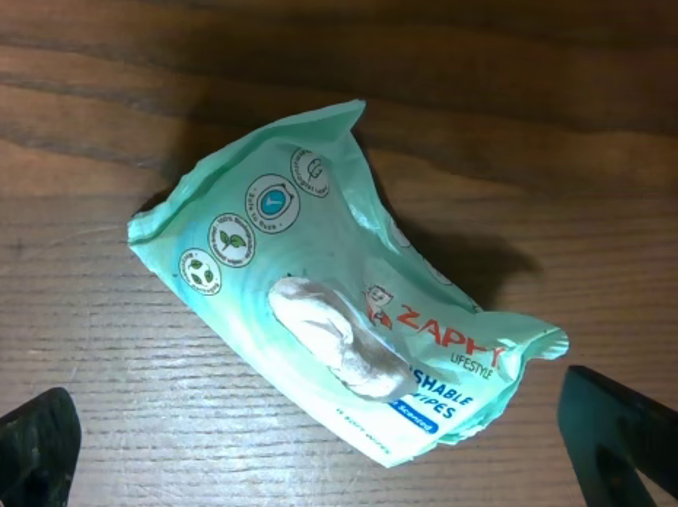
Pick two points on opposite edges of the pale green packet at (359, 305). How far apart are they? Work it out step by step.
Actual span ≈ 10.3 cm
Edge pixels: (223, 148), (472, 434)
Span in the image = √((472 − 223)² + (434 − 148)²) = 379 px
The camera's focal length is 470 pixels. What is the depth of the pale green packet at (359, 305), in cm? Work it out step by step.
Depth = focal length × actual span / span in the image = 470 × 10.3 / 379 = 12.8 cm
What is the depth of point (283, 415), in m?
0.17
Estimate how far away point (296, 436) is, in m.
0.17
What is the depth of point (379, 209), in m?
0.14
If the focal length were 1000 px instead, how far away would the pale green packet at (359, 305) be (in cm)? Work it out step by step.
Depth = focal length × actual span / span in the image = 1000 × 10.3 / 379 = 27.2 cm
